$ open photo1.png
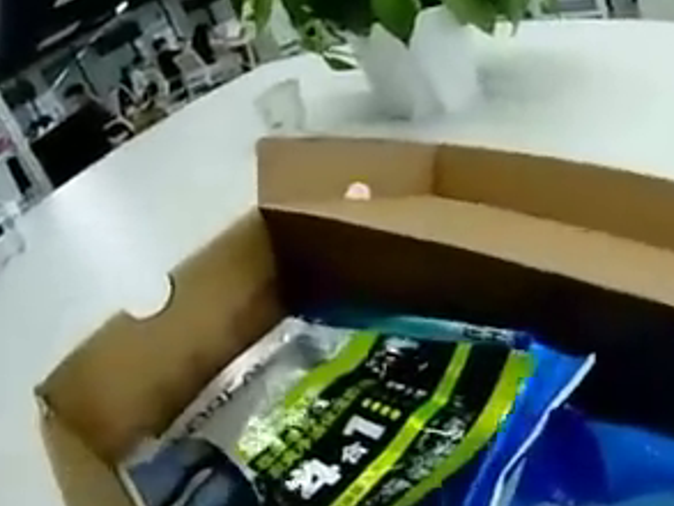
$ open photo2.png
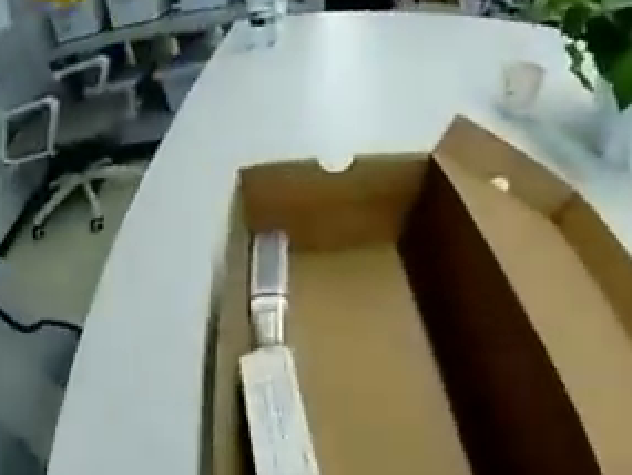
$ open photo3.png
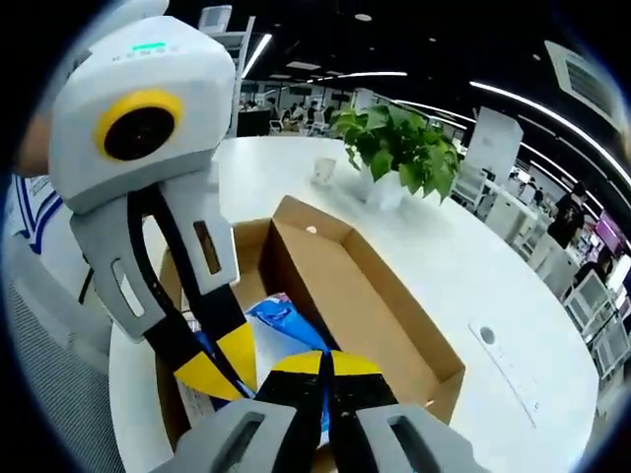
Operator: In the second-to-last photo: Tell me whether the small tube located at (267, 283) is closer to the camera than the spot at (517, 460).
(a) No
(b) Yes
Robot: a
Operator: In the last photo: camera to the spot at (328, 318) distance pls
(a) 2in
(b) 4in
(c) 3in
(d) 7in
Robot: d
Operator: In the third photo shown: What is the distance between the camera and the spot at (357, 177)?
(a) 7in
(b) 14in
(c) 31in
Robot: c
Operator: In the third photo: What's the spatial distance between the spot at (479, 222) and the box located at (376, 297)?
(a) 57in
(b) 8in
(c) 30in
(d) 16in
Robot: c
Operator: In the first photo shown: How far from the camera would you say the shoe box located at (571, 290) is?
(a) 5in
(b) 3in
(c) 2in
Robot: a
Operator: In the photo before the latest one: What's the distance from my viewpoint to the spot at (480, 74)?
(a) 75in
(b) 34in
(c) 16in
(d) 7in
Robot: b
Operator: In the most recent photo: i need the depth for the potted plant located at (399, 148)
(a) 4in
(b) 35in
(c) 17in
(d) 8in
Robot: c
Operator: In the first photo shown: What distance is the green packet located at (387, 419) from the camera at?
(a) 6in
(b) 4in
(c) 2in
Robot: a
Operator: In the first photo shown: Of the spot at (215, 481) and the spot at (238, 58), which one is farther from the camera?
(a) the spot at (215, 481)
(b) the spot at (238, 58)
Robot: b
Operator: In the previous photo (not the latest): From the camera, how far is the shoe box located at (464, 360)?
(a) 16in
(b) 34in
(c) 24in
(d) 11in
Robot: d
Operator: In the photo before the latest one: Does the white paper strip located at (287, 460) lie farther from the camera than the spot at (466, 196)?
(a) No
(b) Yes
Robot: a
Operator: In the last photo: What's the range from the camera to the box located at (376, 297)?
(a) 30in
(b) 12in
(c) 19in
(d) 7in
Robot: b
